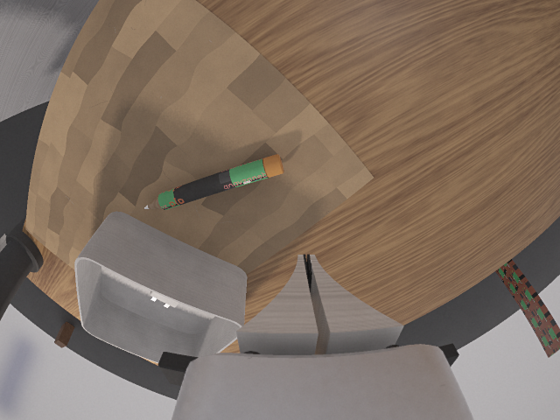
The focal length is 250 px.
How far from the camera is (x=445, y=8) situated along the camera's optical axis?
0.439ft

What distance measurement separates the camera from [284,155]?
0.22m

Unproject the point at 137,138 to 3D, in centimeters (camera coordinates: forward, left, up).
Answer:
(19.8, 13.3, 6.7)

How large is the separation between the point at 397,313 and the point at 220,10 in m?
0.50

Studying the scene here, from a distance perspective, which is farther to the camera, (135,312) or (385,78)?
(135,312)

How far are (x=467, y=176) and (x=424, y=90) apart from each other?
126 mm

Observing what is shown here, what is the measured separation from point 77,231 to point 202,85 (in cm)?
26.1

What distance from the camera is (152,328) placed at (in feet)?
1.17

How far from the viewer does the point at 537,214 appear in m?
0.28

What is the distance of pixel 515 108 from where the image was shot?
0.18 metres

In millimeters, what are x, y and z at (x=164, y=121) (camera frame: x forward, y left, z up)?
(191, 102, 78)

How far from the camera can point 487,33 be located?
14.0cm

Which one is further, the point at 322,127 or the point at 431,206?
the point at 431,206

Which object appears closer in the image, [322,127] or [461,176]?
[322,127]

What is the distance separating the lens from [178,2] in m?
0.13

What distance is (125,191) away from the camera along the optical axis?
227mm

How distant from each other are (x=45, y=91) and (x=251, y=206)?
84.9 cm
